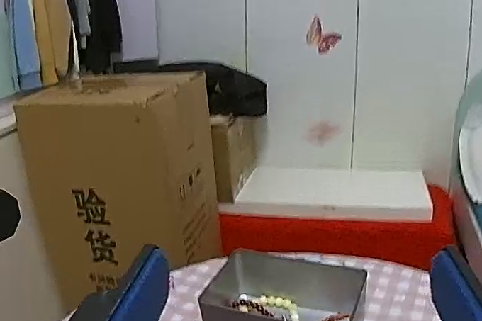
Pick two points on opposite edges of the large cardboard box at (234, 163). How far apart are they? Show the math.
Real span ≈ 25.4 cm
Endpoints: (231, 116), (237, 194)
Span in pixels = √((237 − 231)² + (194 − 116)²) = 78 px
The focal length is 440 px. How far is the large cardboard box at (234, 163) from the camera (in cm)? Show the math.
Depth = focal length × real span ÷ span in pixels = 440 × 25.4 ÷ 78 = 143.3 cm
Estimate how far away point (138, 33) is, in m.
1.506
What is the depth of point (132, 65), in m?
1.532
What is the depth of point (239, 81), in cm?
133.8
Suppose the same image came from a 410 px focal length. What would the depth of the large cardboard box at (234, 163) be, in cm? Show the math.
Depth = focal length × real span ÷ span in pixels = 410 × 25.4 ÷ 78 = 133.5 cm
